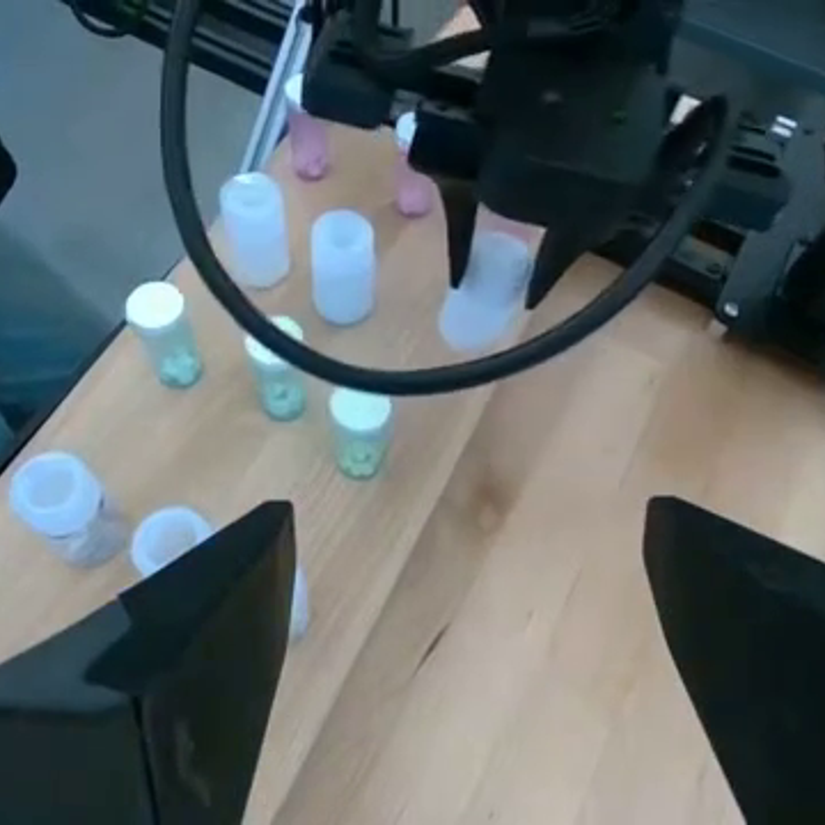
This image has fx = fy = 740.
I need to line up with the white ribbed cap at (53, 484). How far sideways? Left: 16.9 cm
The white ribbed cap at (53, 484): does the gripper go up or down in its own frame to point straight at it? Down
